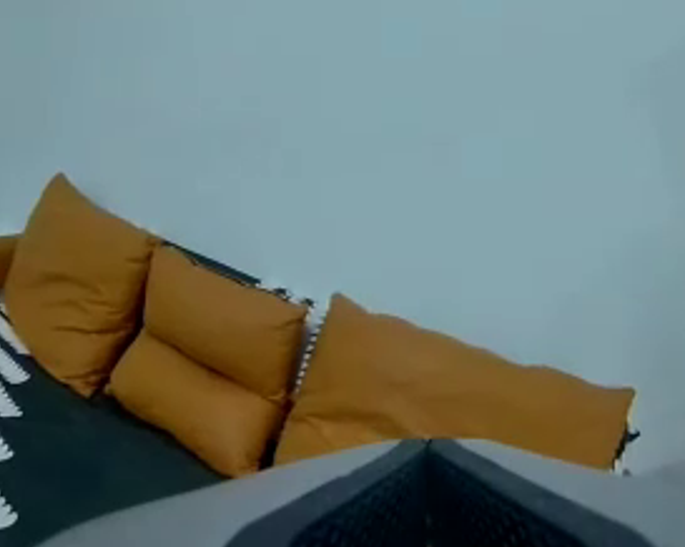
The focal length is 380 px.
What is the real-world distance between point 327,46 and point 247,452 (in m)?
0.76

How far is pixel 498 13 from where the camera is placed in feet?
1.78

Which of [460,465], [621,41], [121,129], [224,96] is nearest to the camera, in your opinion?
[460,465]

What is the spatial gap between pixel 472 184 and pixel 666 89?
1.262ft

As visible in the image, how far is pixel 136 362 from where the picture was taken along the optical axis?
28.93 inches

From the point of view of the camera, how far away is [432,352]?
56.5cm

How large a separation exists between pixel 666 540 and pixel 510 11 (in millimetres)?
741

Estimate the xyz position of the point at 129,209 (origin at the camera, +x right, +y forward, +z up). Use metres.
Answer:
(-0.558, 0.953, 0.159)

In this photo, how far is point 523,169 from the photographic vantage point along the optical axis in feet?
1.90

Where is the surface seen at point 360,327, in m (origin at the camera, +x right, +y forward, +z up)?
(0.028, 0.623, -0.089)

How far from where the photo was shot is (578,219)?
55.6cm

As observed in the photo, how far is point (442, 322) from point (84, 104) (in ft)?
3.77

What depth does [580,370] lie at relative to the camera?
59.6 cm

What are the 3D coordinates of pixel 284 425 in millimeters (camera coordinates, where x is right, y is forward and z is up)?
(-107, 663, -269)

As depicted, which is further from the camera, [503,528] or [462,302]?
[462,302]

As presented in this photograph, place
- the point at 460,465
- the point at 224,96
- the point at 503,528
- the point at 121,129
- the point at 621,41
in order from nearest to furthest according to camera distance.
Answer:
the point at 503,528 → the point at 460,465 → the point at 621,41 → the point at 224,96 → the point at 121,129

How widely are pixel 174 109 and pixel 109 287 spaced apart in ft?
1.40

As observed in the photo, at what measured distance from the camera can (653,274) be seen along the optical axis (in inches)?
20.34

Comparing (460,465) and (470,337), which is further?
(470,337)

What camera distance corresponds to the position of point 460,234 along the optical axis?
64.2cm

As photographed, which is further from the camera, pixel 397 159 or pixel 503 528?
pixel 397 159

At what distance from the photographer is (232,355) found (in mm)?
671

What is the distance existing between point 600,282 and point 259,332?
597 mm
